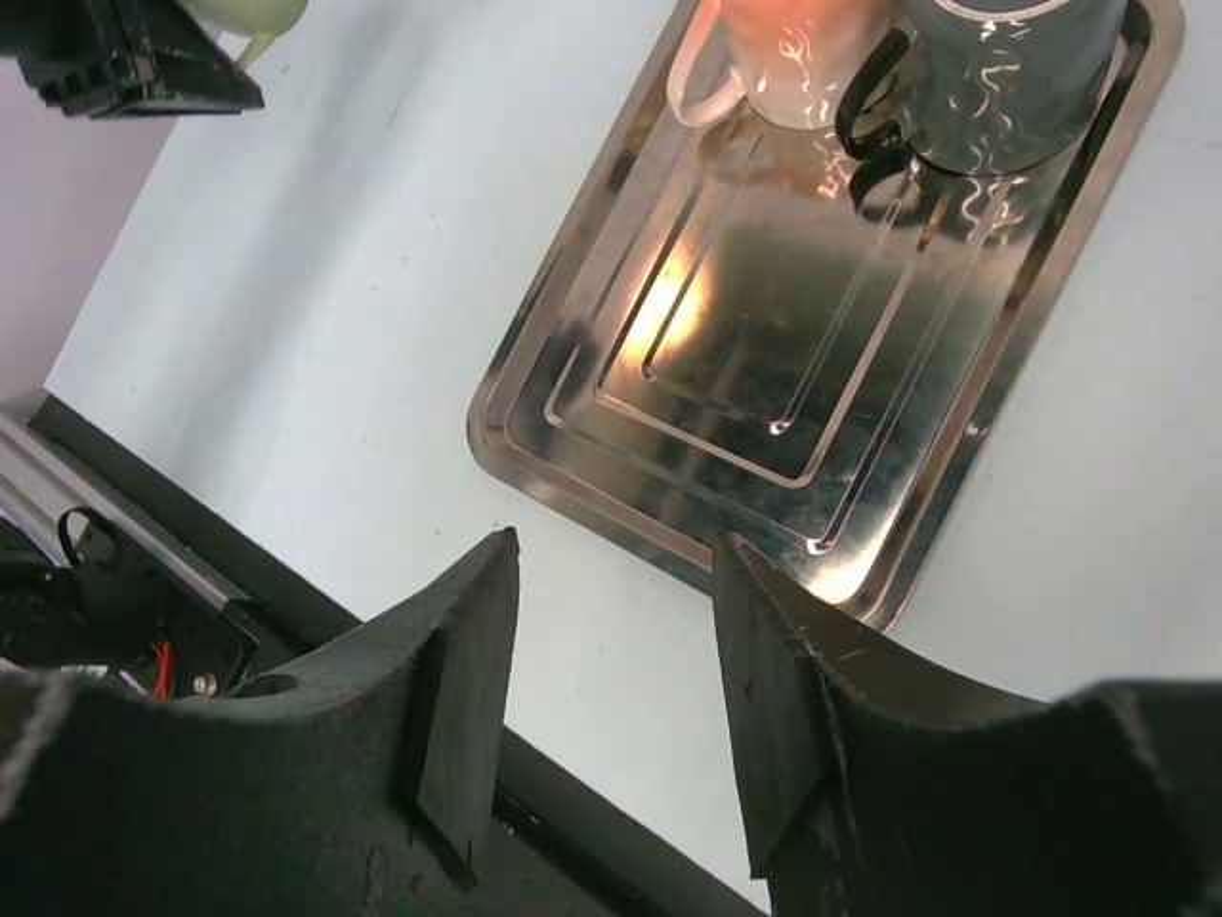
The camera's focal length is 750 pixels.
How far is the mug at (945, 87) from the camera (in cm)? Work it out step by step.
Real span: about 11.2 cm
Edge pixels: (848, 87), (1104, 87)
Span in the image = 1104 - 848 = 256 px
Depth = focal length * real span / span in the image = 750 * 11.2 / 256 = 32.8 cm
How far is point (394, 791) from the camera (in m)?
0.07
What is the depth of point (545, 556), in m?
0.41
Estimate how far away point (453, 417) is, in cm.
45.5
